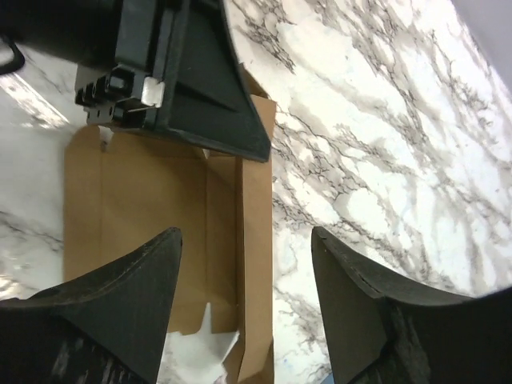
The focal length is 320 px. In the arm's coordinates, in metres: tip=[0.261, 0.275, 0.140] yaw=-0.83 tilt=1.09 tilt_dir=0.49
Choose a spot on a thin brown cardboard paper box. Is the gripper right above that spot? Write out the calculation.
Thin brown cardboard paper box: pixel (139, 187)
Where the gripper would land: (186, 240)
Gap right in the picture ≈ -0.039 m
Gap up in the picture ≈ 0.041 m
Picture right, in the arm's axes = (cos(yaw), sin(yaw)) = (cos(-0.83), sin(-0.83)) = (0.675, -0.738)
Picture up, in the arm's axes = (-sin(yaw), cos(yaw)) = (0.738, 0.675)
Move = gap right · picture right + gap up · picture up = -0.039 · (0.675, -0.738) + 0.041 · (0.738, 0.675) = (0.004, 0.056) m
Goal = tip + move = (0.261, 0.275) + (0.004, 0.056) = (0.265, 0.331) m
Length of the move = √(0.004² + 0.056²) = 0.056 m
Lined up (within 0.02 m)? 0.056 ≥ 0.02, so no
